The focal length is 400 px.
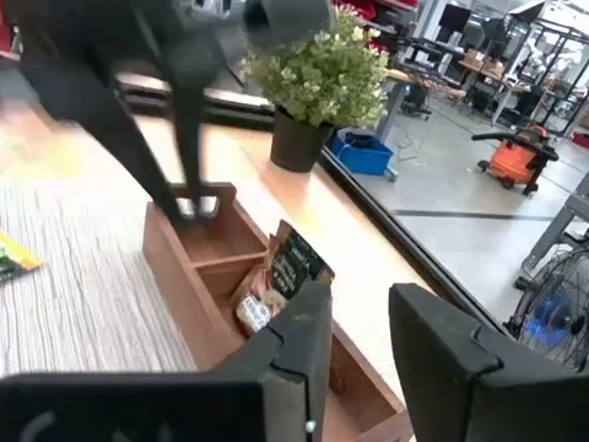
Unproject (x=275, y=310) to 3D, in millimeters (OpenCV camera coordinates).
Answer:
(-13, 62, 278)

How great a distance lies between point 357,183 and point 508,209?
9.866 ft

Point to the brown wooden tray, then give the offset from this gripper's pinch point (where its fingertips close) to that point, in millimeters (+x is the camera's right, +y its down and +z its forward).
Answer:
[192,289], offset (-84, 26, 155)

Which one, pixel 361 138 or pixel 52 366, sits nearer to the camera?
pixel 52 366

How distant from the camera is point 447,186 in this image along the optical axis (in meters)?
3.087

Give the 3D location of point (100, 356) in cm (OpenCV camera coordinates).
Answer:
(-12.1, 8.5, 25.5)

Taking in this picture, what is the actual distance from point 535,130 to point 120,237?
4.255 m

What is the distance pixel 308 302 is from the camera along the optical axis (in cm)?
8.7

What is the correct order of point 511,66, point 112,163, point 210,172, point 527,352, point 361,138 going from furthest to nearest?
point 511,66 > point 361,138 > point 210,172 > point 112,163 > point 527,352

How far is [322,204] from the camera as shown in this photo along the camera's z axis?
518 mm

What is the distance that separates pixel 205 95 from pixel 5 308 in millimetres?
206

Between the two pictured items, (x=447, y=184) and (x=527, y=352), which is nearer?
(x=527, y=352)

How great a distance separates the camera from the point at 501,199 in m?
3.220

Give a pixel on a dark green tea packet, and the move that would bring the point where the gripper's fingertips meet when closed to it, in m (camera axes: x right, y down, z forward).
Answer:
[296,265], offset (-0.016, 0.012, 0.162)

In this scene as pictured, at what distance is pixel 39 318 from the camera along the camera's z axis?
267 mm

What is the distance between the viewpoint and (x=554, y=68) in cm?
401.8

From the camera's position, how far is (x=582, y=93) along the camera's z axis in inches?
155.65

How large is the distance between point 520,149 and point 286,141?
354.4cm

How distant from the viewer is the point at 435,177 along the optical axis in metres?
3.175
